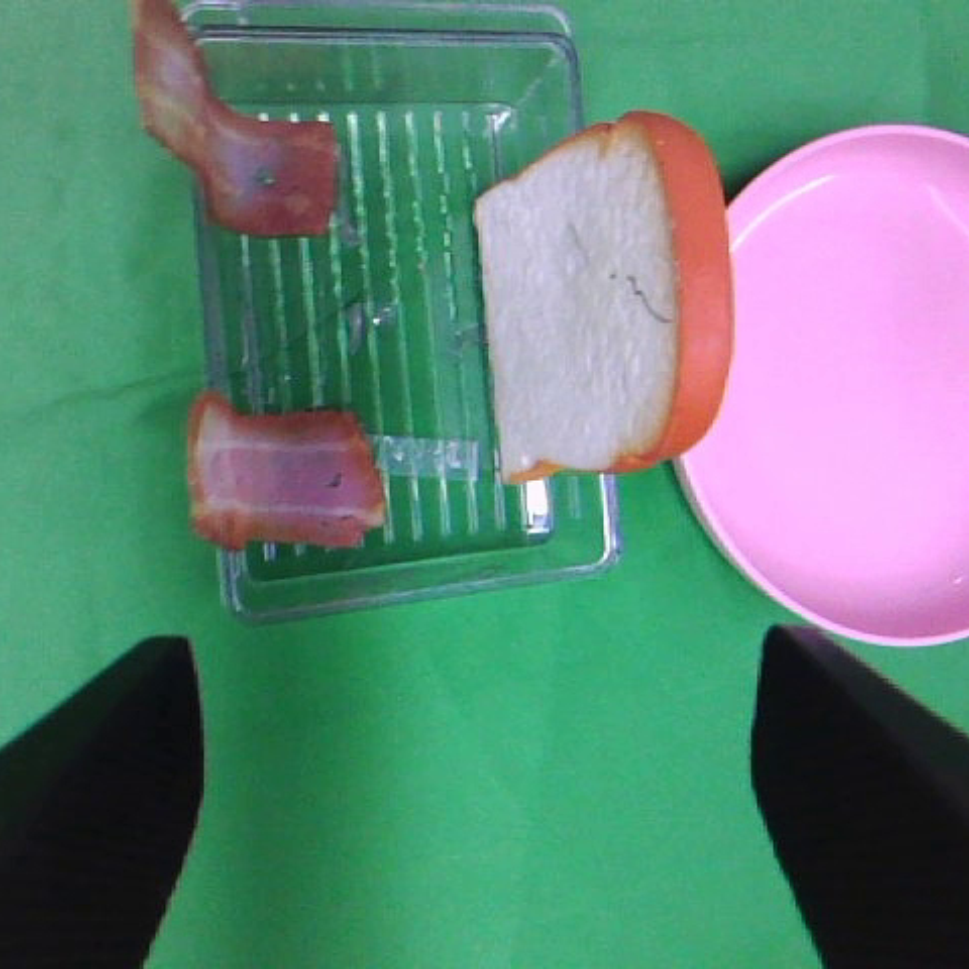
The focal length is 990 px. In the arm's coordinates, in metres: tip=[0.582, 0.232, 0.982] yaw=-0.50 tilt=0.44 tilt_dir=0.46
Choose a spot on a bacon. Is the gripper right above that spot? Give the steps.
Bacon: pixel (269, 475)
Spot straight below the gripper: (281, 522)
Gap right in the picture ≈ -0.005 m
Gap up in the picture ≈ 0.017 m
Picture right, in the arm's axes = (cos(yaw), sin(yaw)) = (cos(-0.50), sin(-0.50)) = (0.878, -0.479)
Picture up, in the arm's axes = (-sin(yaw), cos(yaw)) = (0.479, 0.878)
Move = gap right × picture right + gap up × picture up = -0.005 × (0.878, -0.479) + 0.017 × (0.479, 0.878) = (0.004, 0.017) m
New position = tip + move = (0.582, 0.232) + (0.004, 0.017) = (0.586, 0.249) m
Distance to move = √(0.004² + 0.017²) = 0.017 m
Lined up (within 0.02 m)? 0.017 < 0.02, so yes
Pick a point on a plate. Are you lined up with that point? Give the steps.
Plate: pixel (903, 465)
Spot straight below the gripper: (281, 522)
Gap right in the picture ≈ 0.262 m
Gap up in the picture ≈ 0.023 m
Picture right, in the arm's axes = (cos(yaw), sin(yaw)) = (cos(-0.50), sin(-0.50)) = (0.878, -0.479)
Picture up, in the arm's axes = (-sin(yaw), cos(yaw)) = (0.479, 0.878)
Move = gap right × picture right + gap up × picture up = 0.262 × (0.878, -0.479) + 0.023 × (0.479, 0.878) = (0.241, -0.105) m
New position = tip + move = (0.582, 0.232) + (0.241, -0.105) = (0.823, 0.127) m
Distance to move = √(0.241² + (-0.105)²) = 0.263 m
Lined up (within 0.02 m)? 0.263 ≥ 0.02, so no
